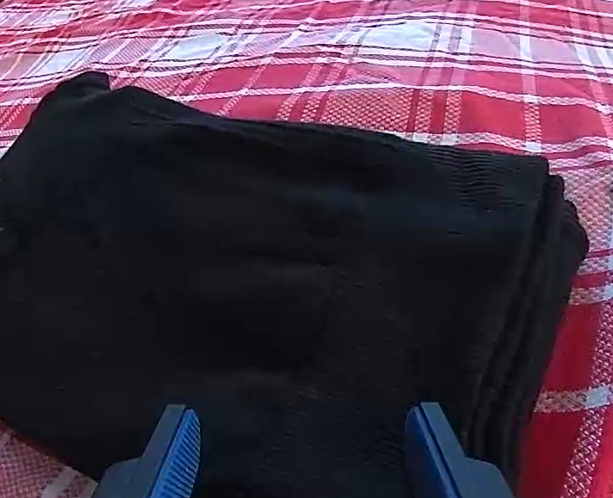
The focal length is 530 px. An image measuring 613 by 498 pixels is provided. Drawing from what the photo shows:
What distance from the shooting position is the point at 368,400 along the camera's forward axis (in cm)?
12.5

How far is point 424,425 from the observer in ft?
0.34

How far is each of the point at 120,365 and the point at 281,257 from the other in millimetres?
61

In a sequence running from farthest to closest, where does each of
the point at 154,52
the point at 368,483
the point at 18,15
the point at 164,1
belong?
1. the point at 18,15
2. the point at 164,1
3. the point at 154,52
4. the point at 368,483

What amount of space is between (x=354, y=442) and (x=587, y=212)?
0.425 ft

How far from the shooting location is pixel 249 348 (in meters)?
0.14

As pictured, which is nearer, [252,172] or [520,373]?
[520,373]

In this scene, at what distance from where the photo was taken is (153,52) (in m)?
0.41

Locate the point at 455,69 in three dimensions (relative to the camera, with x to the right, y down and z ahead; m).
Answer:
(0.088, -0.107, 0.291)

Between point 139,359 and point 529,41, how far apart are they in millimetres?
303

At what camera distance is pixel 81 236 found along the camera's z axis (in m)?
0.19

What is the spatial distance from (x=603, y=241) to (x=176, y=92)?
28.1 centimetres

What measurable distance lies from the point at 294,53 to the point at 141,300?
23.8cm

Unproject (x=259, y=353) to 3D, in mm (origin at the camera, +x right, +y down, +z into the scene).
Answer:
(-13, 29, 143)

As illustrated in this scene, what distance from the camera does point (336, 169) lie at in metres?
0.18

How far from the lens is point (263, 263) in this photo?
159 mm

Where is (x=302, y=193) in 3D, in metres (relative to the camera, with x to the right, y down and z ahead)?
(-0.001, -0.019, 0.178)

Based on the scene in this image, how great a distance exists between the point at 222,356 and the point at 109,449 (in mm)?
45

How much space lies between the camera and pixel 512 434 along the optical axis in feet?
0.38

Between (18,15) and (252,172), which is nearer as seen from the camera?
(252,172)

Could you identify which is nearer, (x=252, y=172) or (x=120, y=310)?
(x=120, y=310)

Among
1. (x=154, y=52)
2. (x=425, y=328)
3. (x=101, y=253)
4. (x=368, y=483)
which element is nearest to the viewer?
(x=368, y=483)

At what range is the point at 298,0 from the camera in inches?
17.28
